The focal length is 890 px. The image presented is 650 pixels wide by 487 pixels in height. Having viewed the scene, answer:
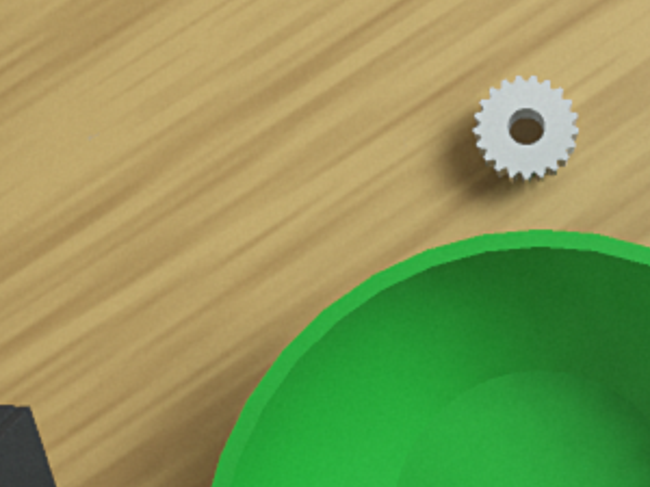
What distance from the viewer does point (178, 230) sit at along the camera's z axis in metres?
0.200

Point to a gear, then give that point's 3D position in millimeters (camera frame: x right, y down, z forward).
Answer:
[516, 109], at (38, -27, 176)

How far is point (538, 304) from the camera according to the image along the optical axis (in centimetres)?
16.7

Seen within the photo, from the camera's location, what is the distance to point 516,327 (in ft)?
0.564

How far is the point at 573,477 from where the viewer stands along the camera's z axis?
17.4 cm

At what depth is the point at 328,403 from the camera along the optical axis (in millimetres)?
170

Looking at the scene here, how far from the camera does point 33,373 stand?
20.5 cm

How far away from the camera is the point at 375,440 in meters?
0.179

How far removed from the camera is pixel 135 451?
0.199m
